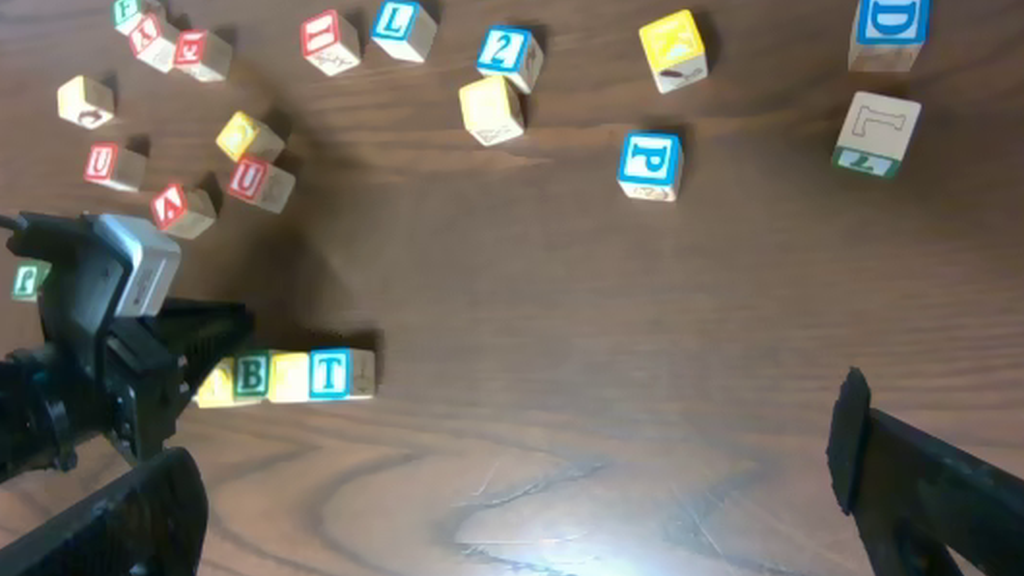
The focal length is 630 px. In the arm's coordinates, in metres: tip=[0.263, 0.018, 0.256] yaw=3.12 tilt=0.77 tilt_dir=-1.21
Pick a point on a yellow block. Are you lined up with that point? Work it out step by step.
Yellow block: pixel (669, 37)
Where the gripper would land, going straight down: (673, 444)
Error right in the picture ≈ 0.016 m
Error up in the picture ≈ 0.220 m
Picture right, in the arm's axes = (cos(yaw), sin(yaw)) = (cos(3.12), sin(3.12)) = (-1.000, 0.022)
Picture up, in the arm's axes = (-sin(yaw), cos(yaw)) = (-0.022, -1.000)
Move = error right · picture right + error up · picture up = 0.016 · (-1.000, 0.022) + 0.220 · (-0.022, -1.000) = (-0.021, -0.220) m
New position = tip + move = (0.263, 0.018) + (-0.021, -0.220) = (0.242, -0.202) m
Length of the move = √((-0.021)² + (-0.220)²) = 0.221 m
Lined up (within 0.02 m)? 0.221 ≥ 0.02, so no
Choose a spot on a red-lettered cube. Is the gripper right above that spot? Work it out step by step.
Red-lettered cube: pixel (329, 33)
Where the gripper would land, going straight down: (673, 444)
Error right in the picture ≈ -0.215 m
Error up in the picture ≈ 0.277 m
Picture right, in the arm's axes = (cos(yaw), sin(yaw)) = (cos(3.12), sin(3.12)) = (-1.000, 0.022)
Picture up, in the arm's axes = (-sin(yaw), cos(yaw)) = (-0.022, -1.000)
Move = error right · picture right + error up · picture up = -0.215 · (-1.000, 0.022) + 0.277 · (-0.022, -1.000) = (0.209, -0.282) m
New position = tip + move = (0.263, 0.018) + (0.209, -0.282) = (0.472, -0.264) m
Length of the move = √(0.209² + (-0.282)²) = 0.351 m
Lined up (within 0.02 m)? 0.351 ≥ 0.02, so no
